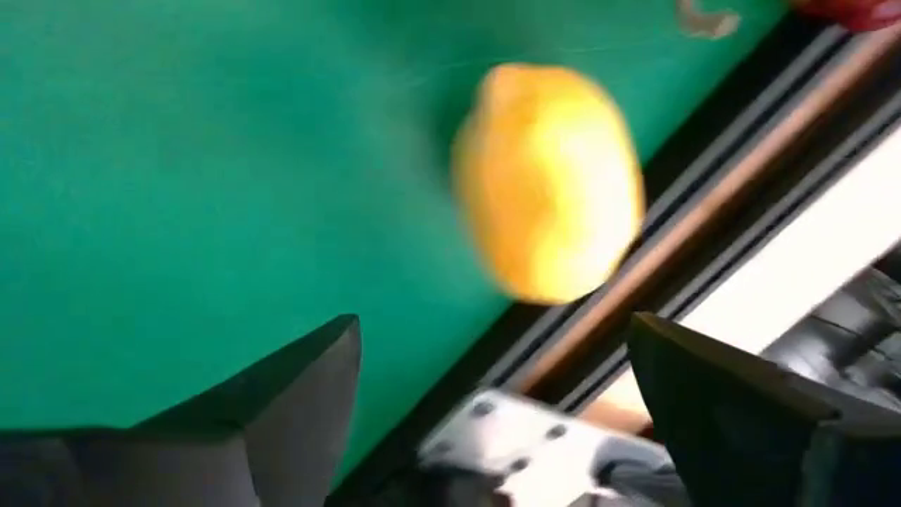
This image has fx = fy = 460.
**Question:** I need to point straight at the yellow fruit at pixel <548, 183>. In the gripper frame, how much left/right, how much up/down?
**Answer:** 1.6 cm right and 2.8 cm up

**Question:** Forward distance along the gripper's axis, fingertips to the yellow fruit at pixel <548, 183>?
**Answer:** around 3.7 cm

